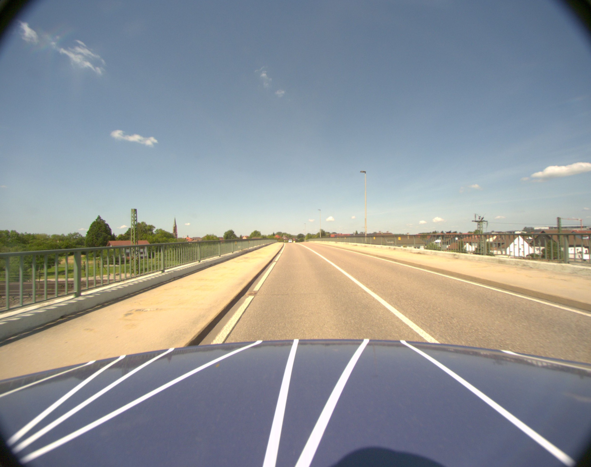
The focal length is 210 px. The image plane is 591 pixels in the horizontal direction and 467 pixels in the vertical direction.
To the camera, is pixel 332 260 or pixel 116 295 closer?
pixel 116 295

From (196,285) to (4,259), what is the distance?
268ft

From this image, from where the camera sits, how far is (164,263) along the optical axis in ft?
21.3

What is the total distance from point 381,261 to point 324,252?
7.08 m

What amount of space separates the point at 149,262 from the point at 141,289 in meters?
0.84

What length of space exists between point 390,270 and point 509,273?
142 inches

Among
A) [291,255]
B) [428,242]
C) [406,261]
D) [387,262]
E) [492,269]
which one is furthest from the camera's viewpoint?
[291,255]

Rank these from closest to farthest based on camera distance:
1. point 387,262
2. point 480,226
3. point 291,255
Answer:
point 387,262
point 291,255
point 480,226

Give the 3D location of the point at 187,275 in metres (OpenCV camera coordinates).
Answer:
(-3.93, 1.40, 7.45)

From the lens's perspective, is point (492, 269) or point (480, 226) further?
point (480, 226)

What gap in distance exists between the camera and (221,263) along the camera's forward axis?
10912mm

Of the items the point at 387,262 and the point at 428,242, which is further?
the point at 428,242

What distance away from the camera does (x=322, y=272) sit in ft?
29.5

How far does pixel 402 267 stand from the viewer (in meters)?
9.36

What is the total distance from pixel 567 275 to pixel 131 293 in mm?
11553

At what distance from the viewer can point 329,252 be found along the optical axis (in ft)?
60.4

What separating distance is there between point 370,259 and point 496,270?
576cm

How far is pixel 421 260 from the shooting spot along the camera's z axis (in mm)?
10477

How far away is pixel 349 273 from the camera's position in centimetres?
848

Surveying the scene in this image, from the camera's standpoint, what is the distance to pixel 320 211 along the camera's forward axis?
54184 millimetres

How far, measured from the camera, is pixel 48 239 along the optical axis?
5756cm

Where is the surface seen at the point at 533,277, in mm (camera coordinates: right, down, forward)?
(6921, 1220, 6055)

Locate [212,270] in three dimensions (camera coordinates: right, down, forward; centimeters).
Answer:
(-363, 150, 892)
